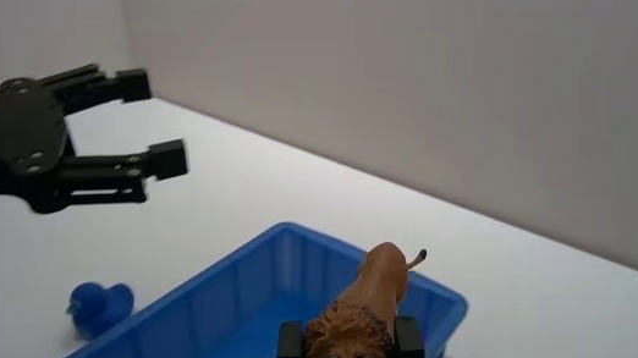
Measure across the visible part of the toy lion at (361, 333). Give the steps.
Real span ≈ 2.6 cm
Edges: (323, 312), (390, 350)
Span in pixels = √((390 - 323)² + (350 - 312)²) = 77 px
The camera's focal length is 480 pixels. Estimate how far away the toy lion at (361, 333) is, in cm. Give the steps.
Distance from the camera = focal length · real span / span in pixels = 480 · 2.6 / 77 = 16.2 cm
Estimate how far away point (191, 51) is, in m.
0.795
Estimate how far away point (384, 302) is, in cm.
17.6
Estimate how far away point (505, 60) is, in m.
0.501
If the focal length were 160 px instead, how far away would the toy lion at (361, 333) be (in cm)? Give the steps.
Distance from the camera = focal length · real span / span in pixels = 160 · 2.6 / 77 = 5.4 cm
